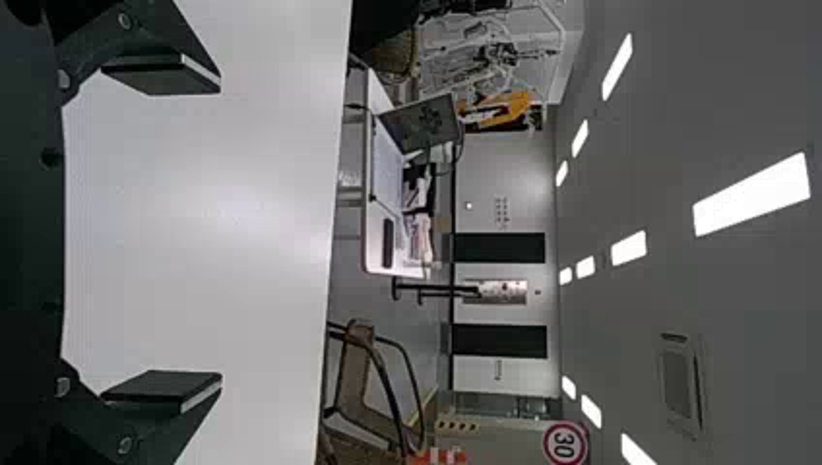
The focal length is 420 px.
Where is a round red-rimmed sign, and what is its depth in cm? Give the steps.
Location: (563, 438)
Edges: (543, 443), (586, 443)
Size in pixels = 586 - 543 = 43 px
True size ≈ 42.6 cm
Distance = focal length · true size / size in pixels = 420 · 42.6 / 43 = 416.1 cm
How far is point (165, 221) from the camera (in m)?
0.31
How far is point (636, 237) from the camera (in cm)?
473.5
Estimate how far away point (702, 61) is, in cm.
335.2
